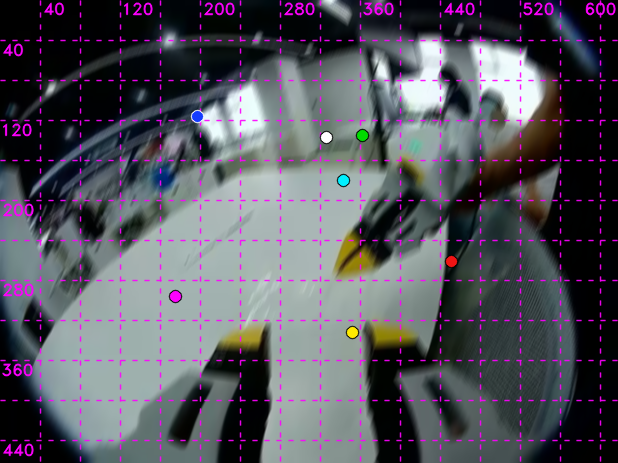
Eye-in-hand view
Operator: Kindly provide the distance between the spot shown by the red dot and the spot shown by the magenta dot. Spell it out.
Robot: Twenty-four inches.
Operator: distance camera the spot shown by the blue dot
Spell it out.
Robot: Two hundred thirteen inches.
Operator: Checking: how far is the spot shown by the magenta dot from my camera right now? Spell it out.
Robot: Fifteen inches.
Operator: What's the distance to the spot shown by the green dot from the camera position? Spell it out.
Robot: Eighty-four inches.
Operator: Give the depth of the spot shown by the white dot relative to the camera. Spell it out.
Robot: Two hundred three inches.
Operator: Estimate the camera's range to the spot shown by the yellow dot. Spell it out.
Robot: Ten inches.
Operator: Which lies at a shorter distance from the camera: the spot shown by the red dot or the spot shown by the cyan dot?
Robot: The spot shown by the red dot.
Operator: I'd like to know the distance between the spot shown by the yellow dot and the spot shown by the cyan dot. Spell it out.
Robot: Twenty-four inches.
